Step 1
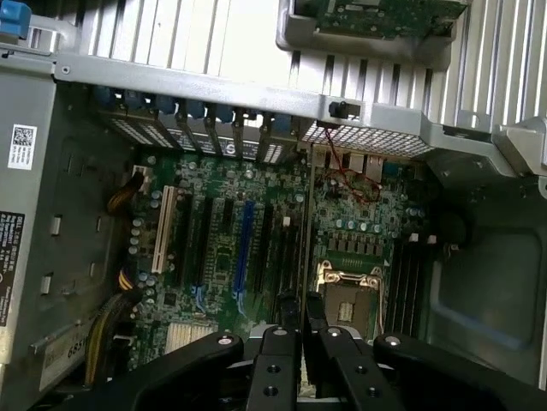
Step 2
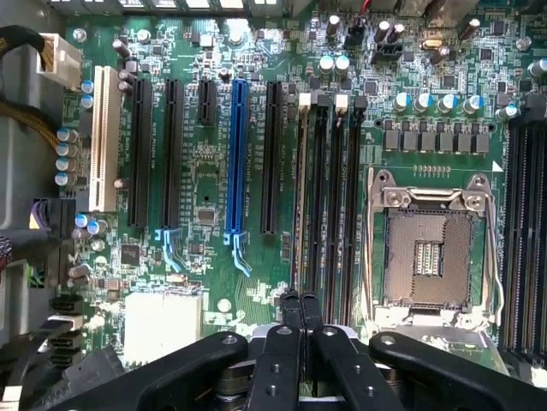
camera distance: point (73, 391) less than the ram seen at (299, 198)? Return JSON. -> {"result": true}
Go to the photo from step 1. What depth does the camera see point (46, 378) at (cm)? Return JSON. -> {"result_cm": 23.4}
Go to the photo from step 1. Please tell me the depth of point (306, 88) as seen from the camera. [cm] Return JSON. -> {"result_cm": 38.2}
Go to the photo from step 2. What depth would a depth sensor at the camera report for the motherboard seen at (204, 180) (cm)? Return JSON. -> {"result_cm": 21.0}
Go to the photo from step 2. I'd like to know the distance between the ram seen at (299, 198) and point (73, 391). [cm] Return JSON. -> {"result_cm": 14.9}
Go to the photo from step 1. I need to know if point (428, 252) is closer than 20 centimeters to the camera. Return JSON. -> {"result": false}
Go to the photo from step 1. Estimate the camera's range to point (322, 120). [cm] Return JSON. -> {"result_cm": 21.1}
